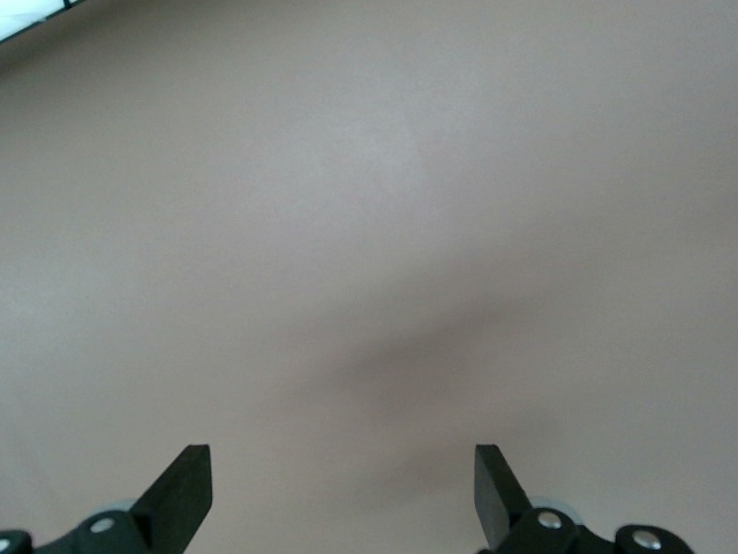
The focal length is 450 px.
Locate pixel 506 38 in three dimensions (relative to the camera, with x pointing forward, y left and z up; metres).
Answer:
(0.481, -0.146, 0.264)

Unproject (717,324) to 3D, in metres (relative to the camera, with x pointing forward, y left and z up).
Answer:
(0.529, -0.413, -0.051)

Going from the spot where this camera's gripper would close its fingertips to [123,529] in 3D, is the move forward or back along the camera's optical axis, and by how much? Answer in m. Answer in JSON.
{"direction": "back", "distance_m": 0.060}

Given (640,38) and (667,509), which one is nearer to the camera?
(640,38)

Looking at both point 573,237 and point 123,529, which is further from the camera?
point 573,237

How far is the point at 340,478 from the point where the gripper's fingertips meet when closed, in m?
0.472

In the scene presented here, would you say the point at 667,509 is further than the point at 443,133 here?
Yes

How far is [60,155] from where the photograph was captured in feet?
1.728

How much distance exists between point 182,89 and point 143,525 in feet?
1.676

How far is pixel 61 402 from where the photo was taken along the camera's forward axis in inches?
23.20

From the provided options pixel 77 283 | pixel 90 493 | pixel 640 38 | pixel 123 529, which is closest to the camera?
pixel 123 529

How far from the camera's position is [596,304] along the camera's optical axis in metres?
0.532

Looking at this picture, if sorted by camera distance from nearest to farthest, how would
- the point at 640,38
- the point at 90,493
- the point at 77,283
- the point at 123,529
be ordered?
the point at 123,529 < the point at 640,38 < the point at 77,283 < the point at 90,493

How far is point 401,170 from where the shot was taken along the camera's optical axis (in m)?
0.513

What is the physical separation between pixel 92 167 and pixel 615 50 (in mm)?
609

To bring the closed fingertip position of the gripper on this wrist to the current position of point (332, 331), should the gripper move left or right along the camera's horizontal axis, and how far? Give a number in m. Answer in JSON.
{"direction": "left", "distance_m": 0.039}

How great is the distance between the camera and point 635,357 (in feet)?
1.777

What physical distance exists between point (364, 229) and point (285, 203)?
98 mm

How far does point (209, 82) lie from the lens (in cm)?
50.3

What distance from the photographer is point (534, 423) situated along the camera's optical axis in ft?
1.850

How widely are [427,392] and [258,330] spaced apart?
0.738 ft

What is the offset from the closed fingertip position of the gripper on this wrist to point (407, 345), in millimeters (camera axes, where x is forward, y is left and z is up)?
(388, -54, -16)

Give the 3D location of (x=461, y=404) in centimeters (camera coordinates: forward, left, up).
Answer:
(56.4, -11.3, -15.5)

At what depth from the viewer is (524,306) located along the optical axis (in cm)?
53.6

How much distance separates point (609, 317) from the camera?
534 mm

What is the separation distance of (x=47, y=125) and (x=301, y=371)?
41.8 centimetres

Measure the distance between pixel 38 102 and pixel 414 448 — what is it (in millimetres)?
617
